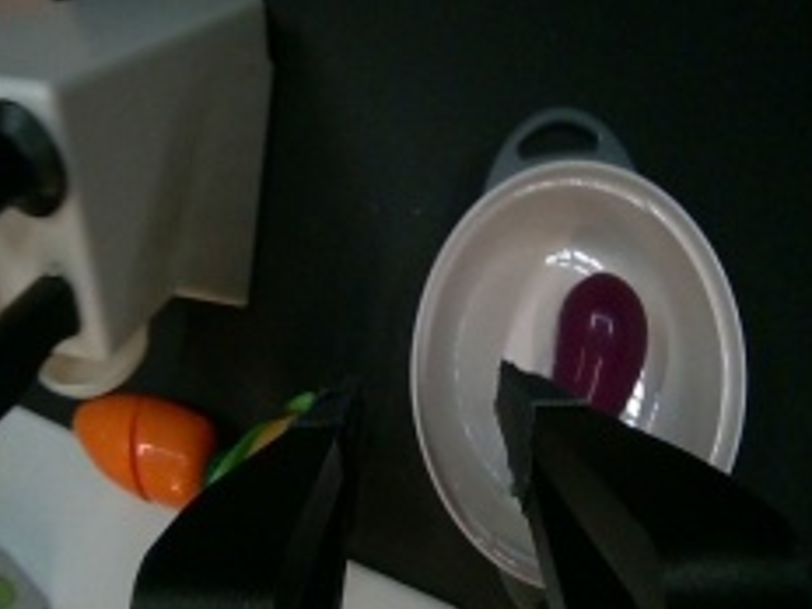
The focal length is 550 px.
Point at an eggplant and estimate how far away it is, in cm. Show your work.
Position in the image: (600, 337)
Endpoints: (562, 328), (645, 356)
Size in the image = sqrt((645 - 562)**2 + (356 - 328)**2) = 88 px
Real size ~ 3.2 cm
Depth = focal length * real size / size in the image = 550 * 3.2 / 88 = 20.0 cm
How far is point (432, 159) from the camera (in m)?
0.251
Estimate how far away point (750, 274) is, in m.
0.227
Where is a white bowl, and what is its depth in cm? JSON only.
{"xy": [481, 309], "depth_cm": 23.5}
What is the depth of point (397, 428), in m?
0.249
